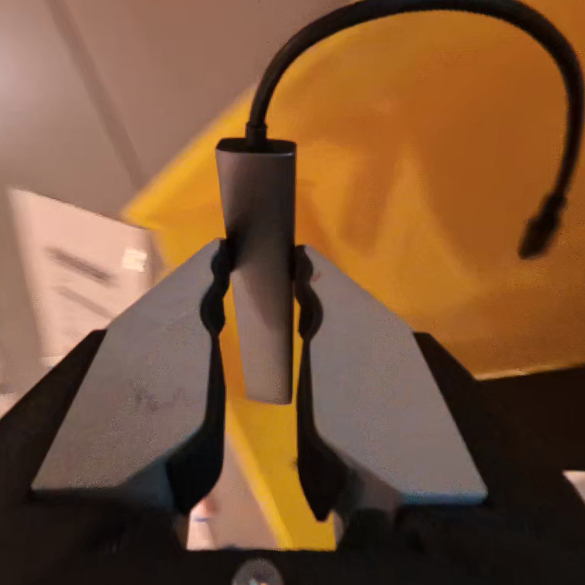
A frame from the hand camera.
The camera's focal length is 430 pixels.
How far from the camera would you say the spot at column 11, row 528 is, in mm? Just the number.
57
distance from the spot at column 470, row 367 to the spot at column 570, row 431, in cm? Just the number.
7.0
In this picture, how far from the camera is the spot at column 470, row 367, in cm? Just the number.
23.1
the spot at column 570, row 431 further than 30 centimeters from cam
no
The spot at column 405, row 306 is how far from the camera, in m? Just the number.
0.239
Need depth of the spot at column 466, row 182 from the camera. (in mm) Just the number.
201
